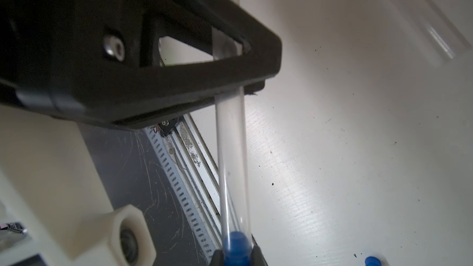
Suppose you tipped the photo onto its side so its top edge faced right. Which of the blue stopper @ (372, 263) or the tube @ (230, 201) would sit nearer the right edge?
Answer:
The tube
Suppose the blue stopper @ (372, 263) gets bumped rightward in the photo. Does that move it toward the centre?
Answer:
No
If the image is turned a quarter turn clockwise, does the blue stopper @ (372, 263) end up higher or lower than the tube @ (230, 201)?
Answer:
Lower
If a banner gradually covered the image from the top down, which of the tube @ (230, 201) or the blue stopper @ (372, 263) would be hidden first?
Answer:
The tube
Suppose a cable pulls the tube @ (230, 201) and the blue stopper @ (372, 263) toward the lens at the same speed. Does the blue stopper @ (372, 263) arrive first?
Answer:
No
